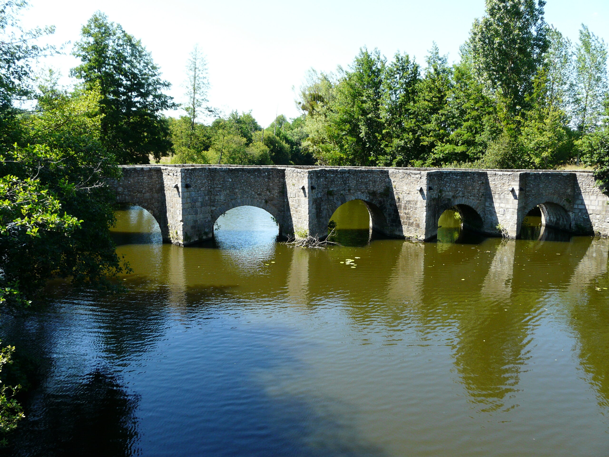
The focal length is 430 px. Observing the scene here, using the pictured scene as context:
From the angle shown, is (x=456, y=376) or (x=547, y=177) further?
(x=547, y=177)

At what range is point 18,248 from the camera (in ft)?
23.4

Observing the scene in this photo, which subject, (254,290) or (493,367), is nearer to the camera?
(493,367)

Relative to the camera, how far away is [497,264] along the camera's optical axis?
1645 centimetres

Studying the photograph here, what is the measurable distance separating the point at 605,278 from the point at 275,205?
12886 millimetres

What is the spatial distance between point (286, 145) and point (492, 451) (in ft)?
150

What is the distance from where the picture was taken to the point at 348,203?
33.2 metres

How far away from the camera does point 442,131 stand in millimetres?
29734

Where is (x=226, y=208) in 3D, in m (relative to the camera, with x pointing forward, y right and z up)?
(18.89, -3.42, 0.88)

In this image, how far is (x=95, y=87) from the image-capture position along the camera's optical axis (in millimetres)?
22938

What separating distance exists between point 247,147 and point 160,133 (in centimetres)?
1353

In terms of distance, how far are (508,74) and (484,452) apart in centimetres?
3094

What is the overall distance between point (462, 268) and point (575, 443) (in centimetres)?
937

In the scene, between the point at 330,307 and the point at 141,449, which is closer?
the point at 141,449

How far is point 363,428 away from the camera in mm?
7078

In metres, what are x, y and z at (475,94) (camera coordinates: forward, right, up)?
(29.30, 11.62, 9.11)

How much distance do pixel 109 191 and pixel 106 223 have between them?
96 cm

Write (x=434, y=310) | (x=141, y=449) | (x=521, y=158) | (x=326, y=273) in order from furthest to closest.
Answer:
(x=521, y=158) → (x=326, y=273) → (x=434, y=310) → (x=141, y=449)

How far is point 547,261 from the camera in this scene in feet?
55.7

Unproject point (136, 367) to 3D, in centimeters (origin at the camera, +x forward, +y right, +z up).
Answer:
(882, -345, -285)

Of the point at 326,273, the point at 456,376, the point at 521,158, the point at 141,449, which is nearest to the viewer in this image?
the point at 141,449

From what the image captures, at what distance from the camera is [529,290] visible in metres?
13.7

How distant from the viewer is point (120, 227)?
22859mm
